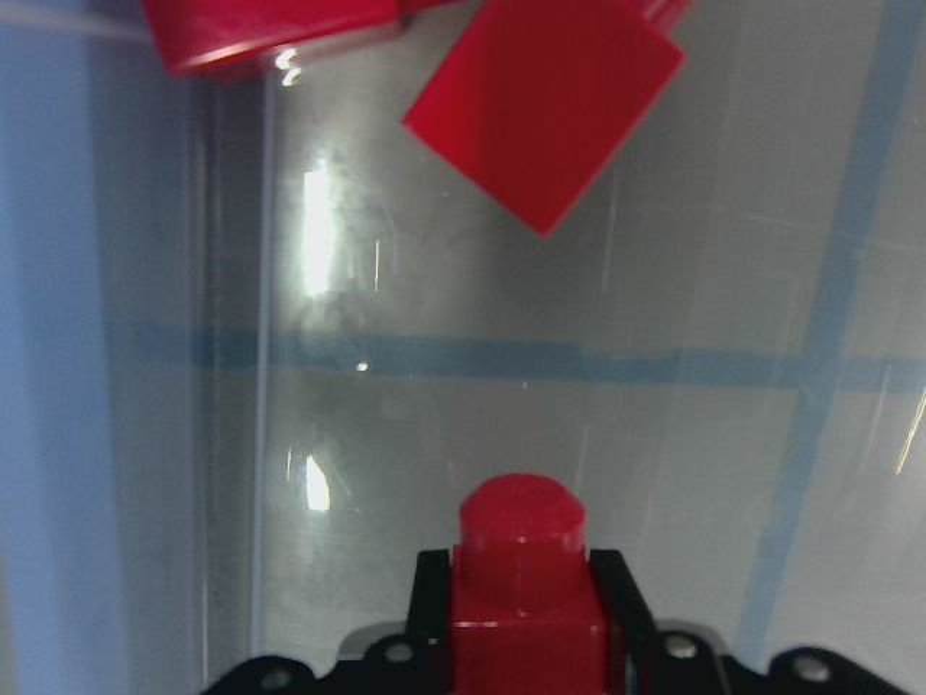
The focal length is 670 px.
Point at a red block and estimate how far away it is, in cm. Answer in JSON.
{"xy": [525, 608], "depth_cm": 13.0}
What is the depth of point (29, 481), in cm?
12.5
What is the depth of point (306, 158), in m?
0.14
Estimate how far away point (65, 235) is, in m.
0.11
